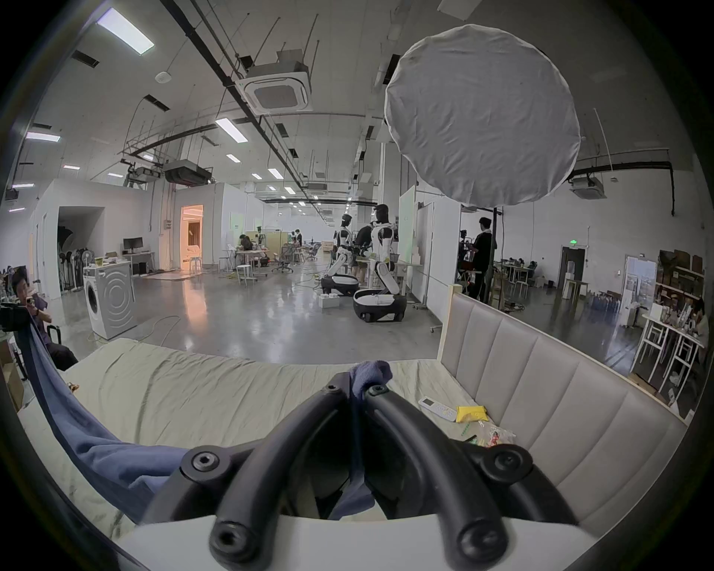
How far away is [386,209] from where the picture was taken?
2.71 m

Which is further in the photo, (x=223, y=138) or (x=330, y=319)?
(x=223, y=138)

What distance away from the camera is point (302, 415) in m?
0.07

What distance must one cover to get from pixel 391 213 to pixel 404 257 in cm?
245.3

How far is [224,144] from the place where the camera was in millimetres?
5115

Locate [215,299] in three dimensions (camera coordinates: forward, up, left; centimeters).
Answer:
(341.3, -25.0, 267.0)

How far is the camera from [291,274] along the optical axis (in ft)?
19.45

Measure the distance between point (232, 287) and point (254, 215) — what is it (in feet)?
11.57

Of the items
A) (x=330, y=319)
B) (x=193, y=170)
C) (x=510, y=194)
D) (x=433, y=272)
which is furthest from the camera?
(x=193, y=170)

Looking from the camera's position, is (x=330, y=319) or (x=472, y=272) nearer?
(x=330, y=319)

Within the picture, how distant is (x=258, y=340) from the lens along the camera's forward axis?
6.985 feet

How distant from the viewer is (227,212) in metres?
5.87

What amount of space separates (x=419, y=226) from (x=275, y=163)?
561.0cm

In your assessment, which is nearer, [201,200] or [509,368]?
[509,368]

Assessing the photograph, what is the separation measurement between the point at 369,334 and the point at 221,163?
7.63m

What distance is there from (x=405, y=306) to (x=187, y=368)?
2.51 m

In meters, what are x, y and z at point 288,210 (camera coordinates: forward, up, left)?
(6.769, 2.591, 2.396)

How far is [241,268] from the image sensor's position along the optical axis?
5585 millimetres

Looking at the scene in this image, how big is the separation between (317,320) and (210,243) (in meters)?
5.51

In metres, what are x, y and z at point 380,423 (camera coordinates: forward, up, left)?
(0.072, -0.054, -0.009)

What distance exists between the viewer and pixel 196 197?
211.29 inches

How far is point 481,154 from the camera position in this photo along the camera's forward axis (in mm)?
665

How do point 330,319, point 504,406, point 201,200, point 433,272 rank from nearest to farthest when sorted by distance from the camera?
point 504,406 < point 330,319 < point 433,272 < point 201,200
